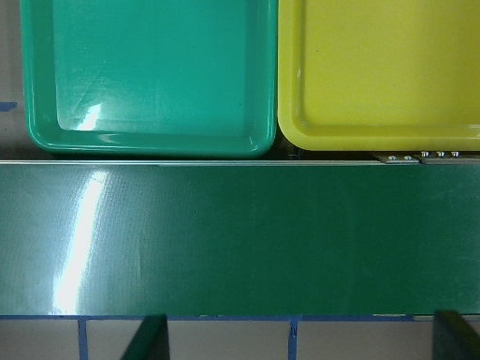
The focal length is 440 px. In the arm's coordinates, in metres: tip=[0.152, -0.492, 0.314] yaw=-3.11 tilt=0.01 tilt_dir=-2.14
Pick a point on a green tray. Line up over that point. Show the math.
Green tray: at (150, 36)
Spot straight below the gripper: (277, 200)
Gap right in the picture ≈ -0.126 m
Gap up in the picture ≈ 0.163 m
Picture right, in the arm's axes = (cos(yaw), sin(yaw)) = (cos(-3.11), sin(-3.11)) = (-1.000, -0.032)
Picture up, in the arm's axes = (-sin(yaw), cos(yaw)) = (0.032, -1.000)
Move = gap right × picture right + gap up × picture up = -0.126 × (-1.000, -0.032) + 0.163 × (0.032, -1.000) = (0.131, -0.159) m
Goal = tip + move = (0.152, -0.492) + (0.131, -0.159) = (0.283, -0.651) m
Length of the move = √(0.131² + (-0.159)²) = 0.206 m
Lined up to begin with (within 0.02 m)? 0.206 ≥ 0.02, so no
